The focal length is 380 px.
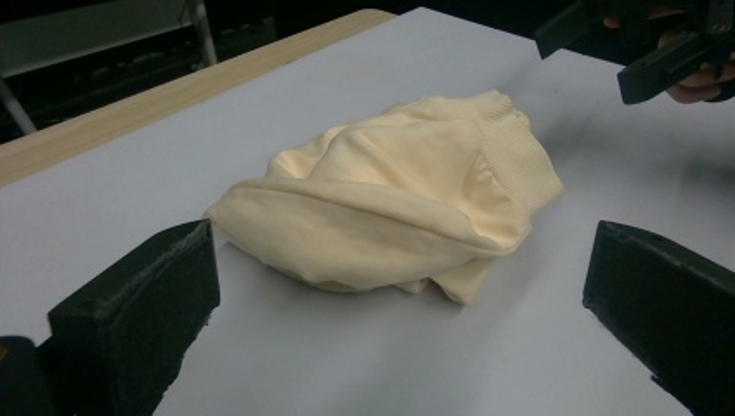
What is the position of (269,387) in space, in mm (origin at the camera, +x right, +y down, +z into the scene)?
(-48, 88, 184)

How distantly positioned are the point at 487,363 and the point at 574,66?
417mm

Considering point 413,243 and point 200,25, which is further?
point 200,25

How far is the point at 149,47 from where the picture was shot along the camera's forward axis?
6.039ft

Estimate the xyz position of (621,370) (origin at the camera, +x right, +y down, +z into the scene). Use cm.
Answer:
(13.6, 8.7, 20.0)

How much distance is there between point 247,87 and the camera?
385 mm

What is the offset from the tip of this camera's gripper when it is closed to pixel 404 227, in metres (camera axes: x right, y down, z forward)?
(0.008, 0.002, 0.064)

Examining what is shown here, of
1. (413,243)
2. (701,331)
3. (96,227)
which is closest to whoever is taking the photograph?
(701,331)

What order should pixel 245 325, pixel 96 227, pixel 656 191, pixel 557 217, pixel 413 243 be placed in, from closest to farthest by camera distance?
pixel 413 243, pixel 245 325, pixel 96 227, pixel 557 217, pixel 656 191

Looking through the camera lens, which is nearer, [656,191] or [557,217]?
[557,217]

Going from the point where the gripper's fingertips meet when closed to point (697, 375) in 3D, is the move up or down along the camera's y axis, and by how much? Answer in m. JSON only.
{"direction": "down", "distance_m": 0.022}

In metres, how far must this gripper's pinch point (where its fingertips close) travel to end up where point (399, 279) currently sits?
0.079

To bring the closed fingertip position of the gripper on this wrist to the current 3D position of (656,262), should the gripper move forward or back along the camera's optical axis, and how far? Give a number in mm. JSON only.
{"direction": "back", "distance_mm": 42}

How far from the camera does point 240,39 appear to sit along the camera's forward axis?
2.115 meters

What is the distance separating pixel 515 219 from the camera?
0.671ft

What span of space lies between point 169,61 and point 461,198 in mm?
2071

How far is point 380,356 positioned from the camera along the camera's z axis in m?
0.198

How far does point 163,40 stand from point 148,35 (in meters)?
0.391

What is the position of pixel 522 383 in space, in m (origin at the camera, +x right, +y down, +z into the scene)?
(0.079, 0.090, 0.191)

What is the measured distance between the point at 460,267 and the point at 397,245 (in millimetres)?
48

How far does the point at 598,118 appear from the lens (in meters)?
0.379

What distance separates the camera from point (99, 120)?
1.204 ft

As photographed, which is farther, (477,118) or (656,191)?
(656,191)

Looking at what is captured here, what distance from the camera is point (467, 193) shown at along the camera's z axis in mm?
209

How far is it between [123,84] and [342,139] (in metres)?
1.907

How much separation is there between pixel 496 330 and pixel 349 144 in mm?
133

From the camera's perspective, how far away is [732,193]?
0.308m
